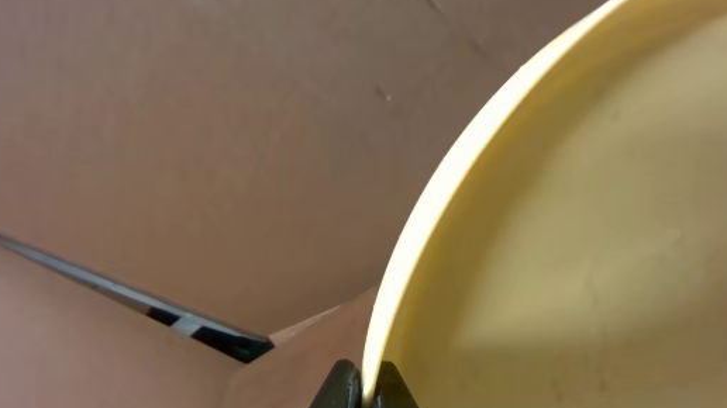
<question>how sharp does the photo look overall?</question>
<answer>a bit soft and blurry</answer>
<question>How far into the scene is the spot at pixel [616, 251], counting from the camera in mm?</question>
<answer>123</answer>
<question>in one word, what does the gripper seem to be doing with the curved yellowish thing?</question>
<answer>grasping</answer>
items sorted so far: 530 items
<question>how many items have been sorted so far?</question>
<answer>530 items</answer>
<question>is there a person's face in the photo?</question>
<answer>no, there isn't</answer>
